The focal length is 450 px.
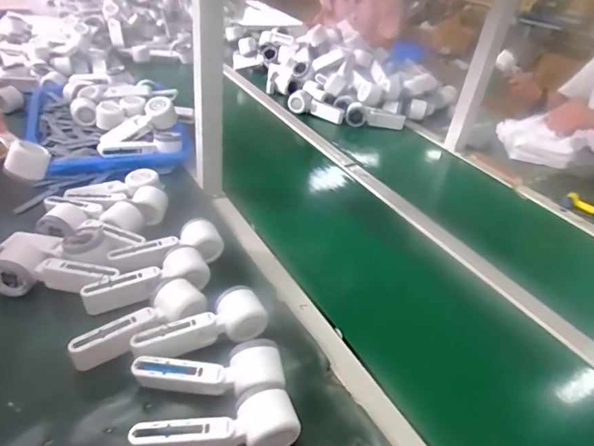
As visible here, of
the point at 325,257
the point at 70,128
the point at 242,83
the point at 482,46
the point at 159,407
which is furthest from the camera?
the point at 242,83

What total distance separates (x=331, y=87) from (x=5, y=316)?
1.04 meters

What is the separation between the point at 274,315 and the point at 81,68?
108.5cm

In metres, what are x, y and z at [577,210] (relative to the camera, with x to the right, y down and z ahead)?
(0.626, -0.027, 0.994)

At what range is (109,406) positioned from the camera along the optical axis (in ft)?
1.64

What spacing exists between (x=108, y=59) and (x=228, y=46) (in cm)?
62.1

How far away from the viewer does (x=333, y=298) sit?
2.280 feet

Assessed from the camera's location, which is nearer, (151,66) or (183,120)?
(183,120)

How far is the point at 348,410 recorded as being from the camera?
0.52 m

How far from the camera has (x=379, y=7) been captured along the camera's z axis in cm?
189.9

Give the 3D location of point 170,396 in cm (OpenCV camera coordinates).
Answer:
(-15.0, 20.5, 52.2)

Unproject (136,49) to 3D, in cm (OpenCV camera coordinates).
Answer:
(-51.7, -55.5, 144.2)

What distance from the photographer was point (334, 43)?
1.42 meters

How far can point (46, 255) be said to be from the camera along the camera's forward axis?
0.62 meters

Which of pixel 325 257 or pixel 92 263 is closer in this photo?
pixel 92 263

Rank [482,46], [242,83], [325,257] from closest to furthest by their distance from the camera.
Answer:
[325,257], [482,46], [242,83]

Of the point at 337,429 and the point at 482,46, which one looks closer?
the point at 337,429

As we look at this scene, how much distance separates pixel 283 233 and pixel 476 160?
0.66m

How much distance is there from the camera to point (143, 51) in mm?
1470

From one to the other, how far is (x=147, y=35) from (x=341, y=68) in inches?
29.10

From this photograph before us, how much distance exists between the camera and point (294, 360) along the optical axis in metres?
0.56

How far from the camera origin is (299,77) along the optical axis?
1372 mm

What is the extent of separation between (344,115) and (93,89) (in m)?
0.65
